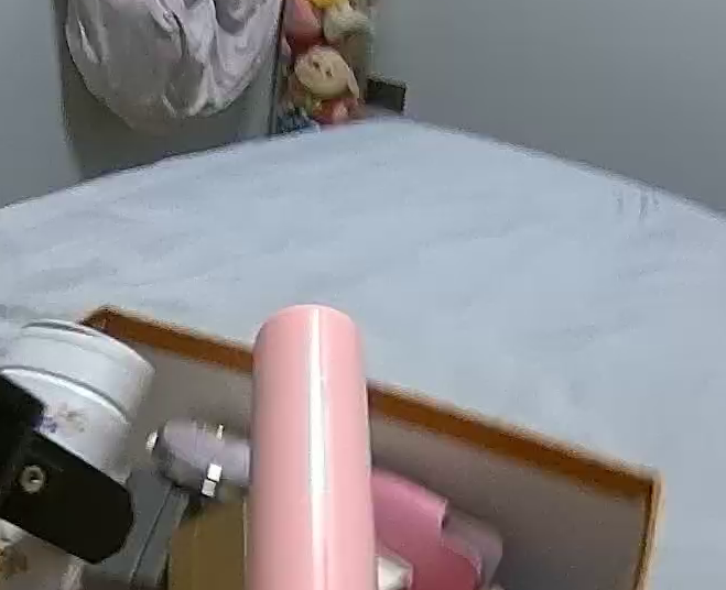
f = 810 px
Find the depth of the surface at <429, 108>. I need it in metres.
2.43 meters
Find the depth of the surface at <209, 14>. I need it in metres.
1.91 meters
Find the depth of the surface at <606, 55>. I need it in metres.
2.08 meters
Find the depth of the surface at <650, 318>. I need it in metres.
0.82 meters
